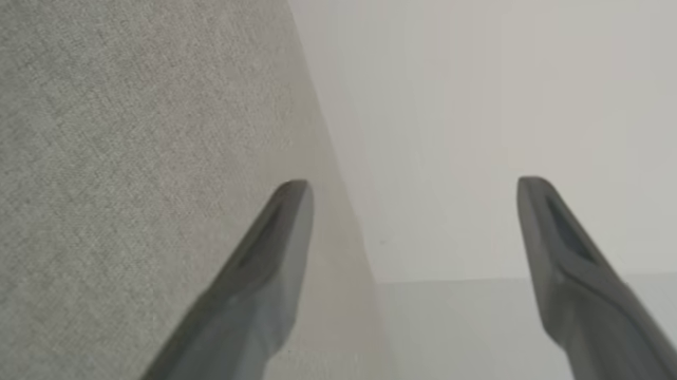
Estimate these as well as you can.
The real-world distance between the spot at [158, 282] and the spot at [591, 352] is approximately 0.194 m.
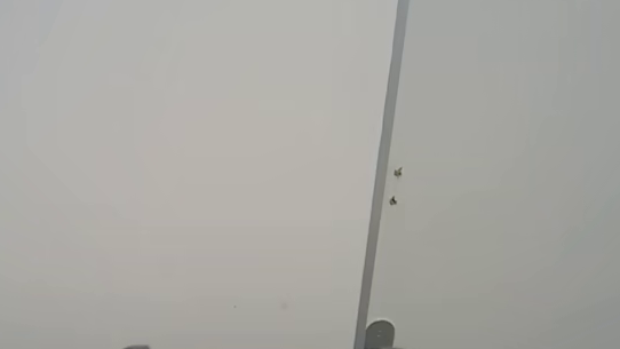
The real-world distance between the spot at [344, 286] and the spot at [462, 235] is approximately 0.181 m.
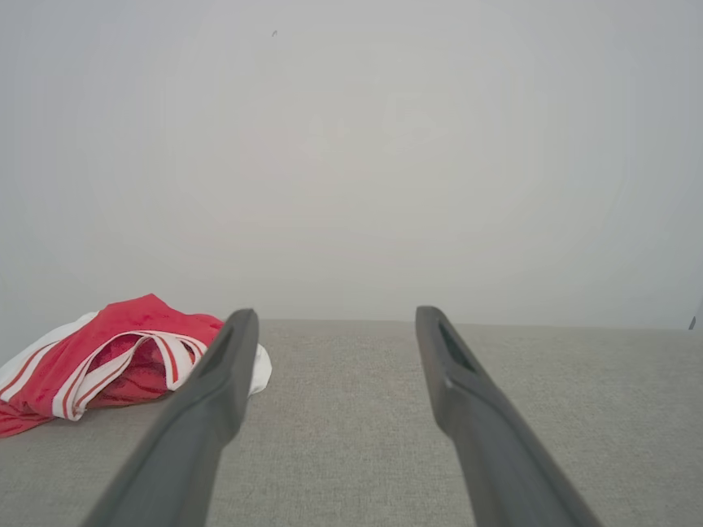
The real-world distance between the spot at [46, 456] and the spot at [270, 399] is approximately 0.180 m.
